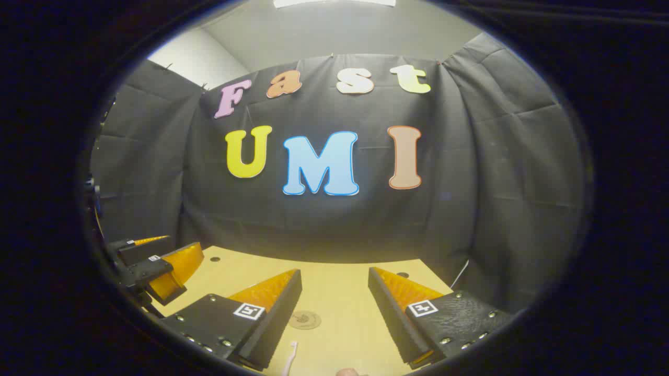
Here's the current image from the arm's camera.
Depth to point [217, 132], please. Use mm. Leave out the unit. 799
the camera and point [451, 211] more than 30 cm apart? yes
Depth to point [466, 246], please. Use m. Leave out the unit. 0.555
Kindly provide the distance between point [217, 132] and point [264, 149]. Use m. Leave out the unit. 0.400
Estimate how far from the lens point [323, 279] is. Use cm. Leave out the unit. 53.9
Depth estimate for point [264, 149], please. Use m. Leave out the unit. 0.801
